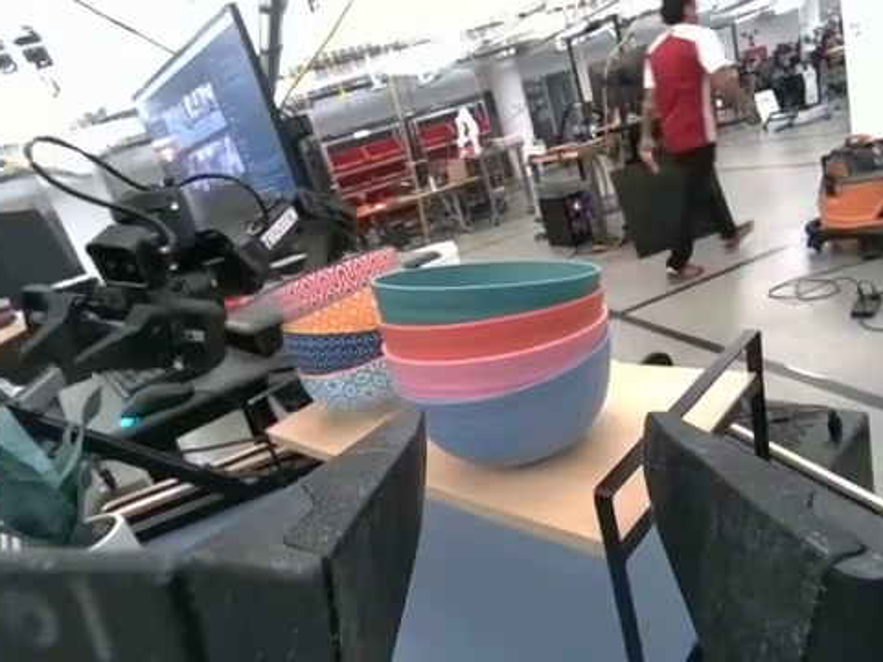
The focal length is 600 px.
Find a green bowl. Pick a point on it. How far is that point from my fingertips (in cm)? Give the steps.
Where the fingertips would meet: pixel (539, 439), depth: about 10.9 cm
Green bowl: pixel (464, 293), depth: about 33.6 cm
Ahead = object depth - fingertip depth = 33.6 - 10.9 = 22.7 cm
Right of the fingertips: about -2.0 cm
Down from the fingertips: about -4.3 cm
Straight-line distance = sqrt(ahead^2 + right^2 + down^2) = sqrt(22.7^2 + (-2.0)^2 + (-4.3)^2) = 23.2 cm
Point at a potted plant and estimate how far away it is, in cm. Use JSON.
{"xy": [26, 499], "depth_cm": 58.6}
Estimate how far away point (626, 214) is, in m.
5.87
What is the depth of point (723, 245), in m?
5.39
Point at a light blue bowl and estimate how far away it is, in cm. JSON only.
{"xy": [504, 431], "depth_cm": 36.6}
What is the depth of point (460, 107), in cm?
606.7
